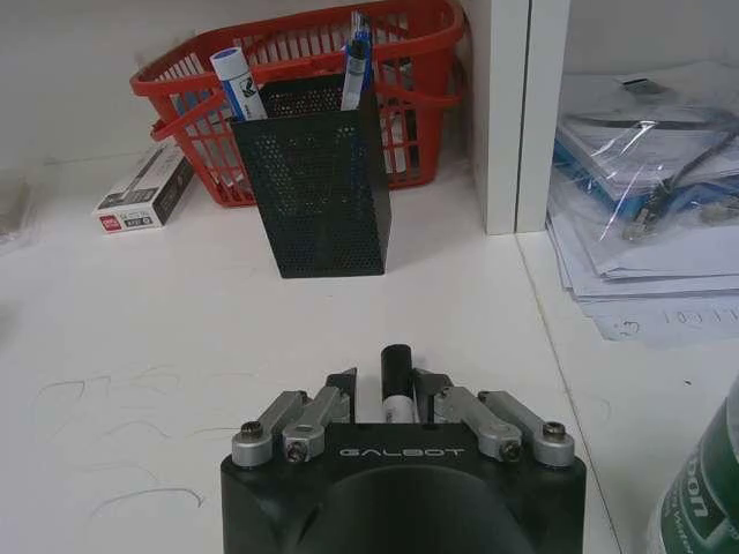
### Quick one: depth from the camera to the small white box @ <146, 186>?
roughly 41.2 cm

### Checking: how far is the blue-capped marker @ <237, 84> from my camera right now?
roughly 23.2 cm

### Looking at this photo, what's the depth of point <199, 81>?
roughly 30.7 cm

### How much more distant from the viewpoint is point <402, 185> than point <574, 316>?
roughly 13.0 cm

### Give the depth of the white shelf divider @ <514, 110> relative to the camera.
roughly 25.7 cm

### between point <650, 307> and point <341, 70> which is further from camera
point <341, 70>

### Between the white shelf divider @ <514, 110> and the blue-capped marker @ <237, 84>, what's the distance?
roughly 15.3 cm

